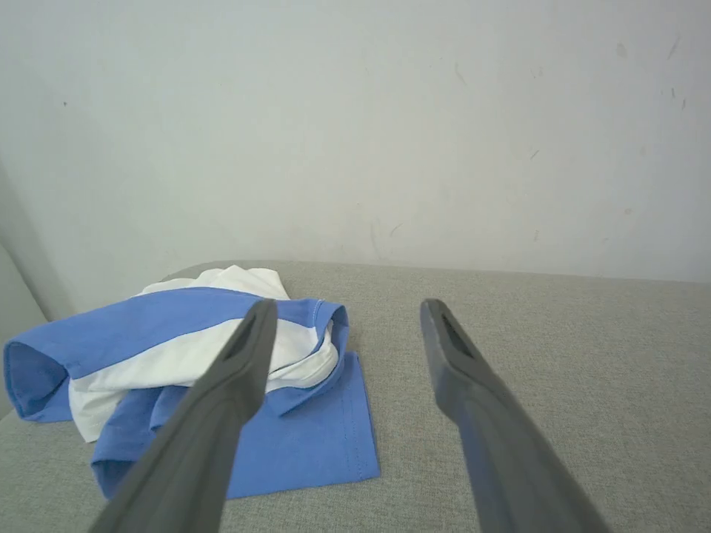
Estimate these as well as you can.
The spot at pixel (190, 29) and the garment at (134, 334): distance? Measure in cm. Tell me briefly.

My estimate is 47.0 cm.

Depth of the spot at pixel (319, 29) minus depth of the spot at pixel (669, 363)? Measure in cm. Tell me briefly.

It's 20.4 cm farther away.

How far does the camera sit from the spot at pixel (658, 61)? Measure in cm. Tell me briefly.

It's 44.3 cm away.

In terms of depth, which comes first from the camera: the garment at (134, 334) or the spot at pixel (190, 29)? Tell me briefly.

That's the garment at (134, 334).

Compare the depth of the spot at pixel (553, 95) and the spot at pixel (644, 236). Which is farther? Tell me briefly.

That would be the spot at pixel (644, 236).

How much distance separates the camera from the spot at pixel (515, 237)? Measure in cm. Tell me briefly.

Roughly 59.9 cm.

How far are the spot at pixel (658, 61) and the spot at pixel (515, 237) from each other? Measure in cm. Tell me briefly.

Estimated: 29.6 cm.

Could you work out the distance between the spot at pixel (644, 236) and the spot at pixel (669, 363)? Measure in cm. Tell me briefly.

Around 35.7 cm.

